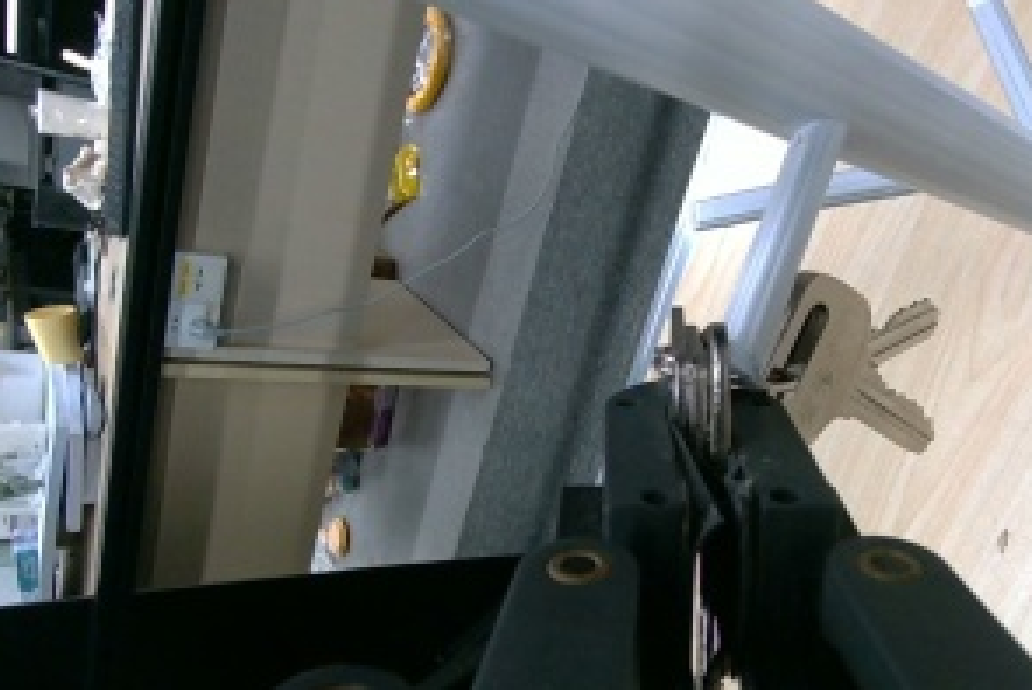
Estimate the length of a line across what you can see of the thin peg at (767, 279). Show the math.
Real span ≈ 4.3 cm
Edge pixels: (739, 368), (819, 121)
Span in pixels = √((819 - 739)² + (368 - 121)²) = 260 px
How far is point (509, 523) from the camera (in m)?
1.884
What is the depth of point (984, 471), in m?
0.298
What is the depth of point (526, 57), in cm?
185.9
